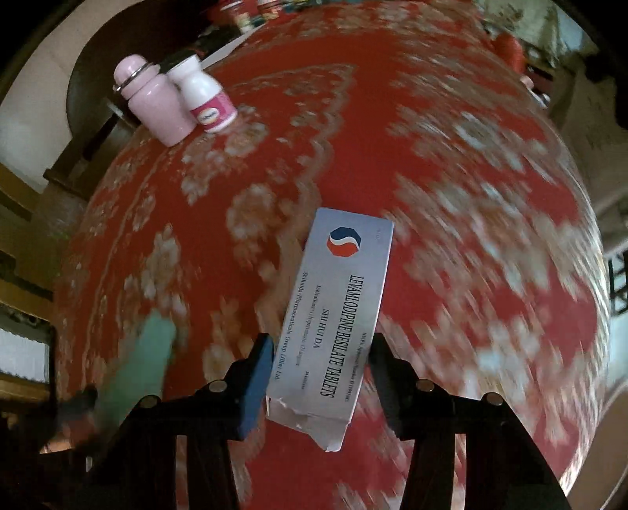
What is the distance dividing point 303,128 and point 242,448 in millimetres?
270

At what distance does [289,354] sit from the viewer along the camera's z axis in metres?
0.108

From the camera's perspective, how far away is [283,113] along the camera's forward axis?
0.221m

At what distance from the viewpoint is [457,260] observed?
129mm

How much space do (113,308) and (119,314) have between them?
2.0 cm

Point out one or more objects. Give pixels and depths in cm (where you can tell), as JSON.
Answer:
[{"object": "silver tablet box", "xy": [338, 314], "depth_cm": 10.9}, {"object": "rag", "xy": [141, 365]}]

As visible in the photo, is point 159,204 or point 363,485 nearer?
point 363,485

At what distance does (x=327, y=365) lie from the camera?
0.336 ft

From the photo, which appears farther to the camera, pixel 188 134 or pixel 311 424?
pixel 188 134

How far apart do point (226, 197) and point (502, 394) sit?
25.2 cm

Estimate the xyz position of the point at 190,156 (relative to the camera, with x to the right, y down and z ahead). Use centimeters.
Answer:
(-15.6, -15.1, 24.3)

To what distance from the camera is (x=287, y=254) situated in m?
0.159

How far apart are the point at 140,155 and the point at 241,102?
0.222 m

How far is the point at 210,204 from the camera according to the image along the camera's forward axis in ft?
0.648

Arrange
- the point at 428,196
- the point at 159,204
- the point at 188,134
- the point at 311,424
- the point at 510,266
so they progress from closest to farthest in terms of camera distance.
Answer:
the point at 311,424 < the point at 510,266 < the point at 428,196 < the point at 159,204 < the point at 188,134

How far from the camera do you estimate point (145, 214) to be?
9.04 inches

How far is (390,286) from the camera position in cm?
13.5

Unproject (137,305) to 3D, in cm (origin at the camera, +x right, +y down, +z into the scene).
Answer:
(-17.2, 2.6, 18.6)
